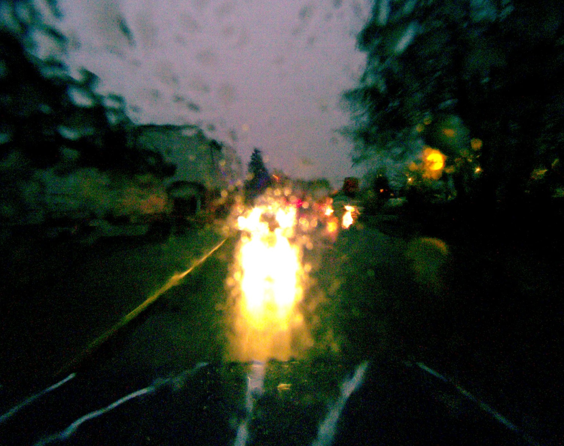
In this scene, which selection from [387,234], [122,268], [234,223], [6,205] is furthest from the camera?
[234,223]

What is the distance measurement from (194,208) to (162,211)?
41.7 feet

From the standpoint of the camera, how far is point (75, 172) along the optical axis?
14.1 metres

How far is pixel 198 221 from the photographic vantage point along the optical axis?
2230cm

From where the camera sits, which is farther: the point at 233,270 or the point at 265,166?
the point at 265,166

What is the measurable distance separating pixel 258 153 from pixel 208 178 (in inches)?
1739

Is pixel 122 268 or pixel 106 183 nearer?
pixel 122 268

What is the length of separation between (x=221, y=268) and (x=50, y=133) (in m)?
12.1

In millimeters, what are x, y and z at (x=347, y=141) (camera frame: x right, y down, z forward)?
(3205, -4009, 15505)

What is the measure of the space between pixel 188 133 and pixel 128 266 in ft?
93.0

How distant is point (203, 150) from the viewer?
32018 millimetres

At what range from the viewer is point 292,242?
512 inches

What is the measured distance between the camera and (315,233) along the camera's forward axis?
16292 mm

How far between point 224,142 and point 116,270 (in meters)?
39.6

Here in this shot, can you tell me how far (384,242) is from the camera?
13.2m

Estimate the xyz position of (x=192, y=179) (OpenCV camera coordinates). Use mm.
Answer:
(-9086, -4430, 31124)

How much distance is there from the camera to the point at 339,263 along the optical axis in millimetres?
8535

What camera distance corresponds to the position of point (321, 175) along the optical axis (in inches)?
1412

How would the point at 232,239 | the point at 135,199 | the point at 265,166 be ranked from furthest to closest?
the point at 265,166 → the point at 135,199 → the point at 232,239

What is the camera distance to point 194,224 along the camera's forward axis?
1864cm

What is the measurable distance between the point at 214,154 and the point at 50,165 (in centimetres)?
2341

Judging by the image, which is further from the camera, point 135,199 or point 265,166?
point 265,166

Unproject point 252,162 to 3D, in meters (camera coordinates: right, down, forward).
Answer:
(-7.28, -14.98, 76.49)
